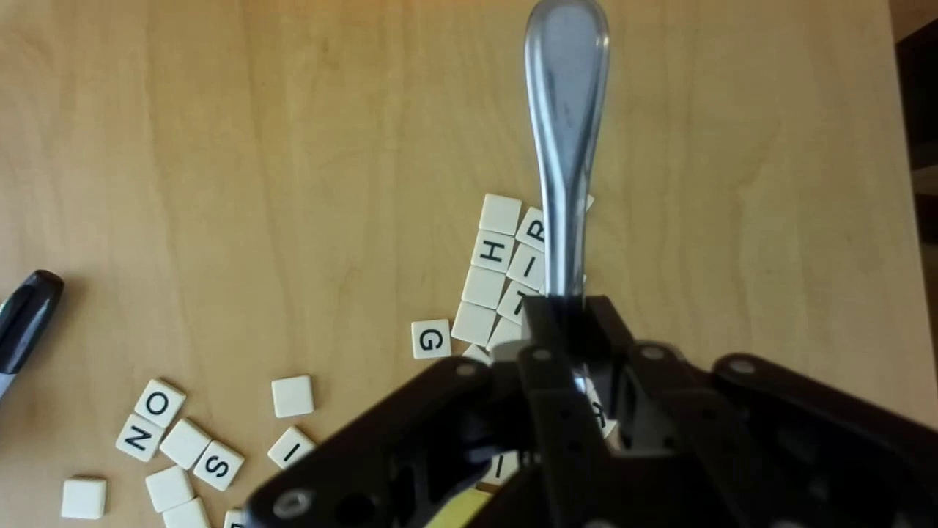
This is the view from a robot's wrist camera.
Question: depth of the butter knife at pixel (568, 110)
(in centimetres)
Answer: 14.7 centimetres

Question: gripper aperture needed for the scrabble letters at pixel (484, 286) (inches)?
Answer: 0.8 inches

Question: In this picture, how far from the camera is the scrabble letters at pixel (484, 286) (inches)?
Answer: 10.7 inches

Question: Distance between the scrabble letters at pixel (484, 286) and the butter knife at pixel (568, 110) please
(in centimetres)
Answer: 13.7 centimetres

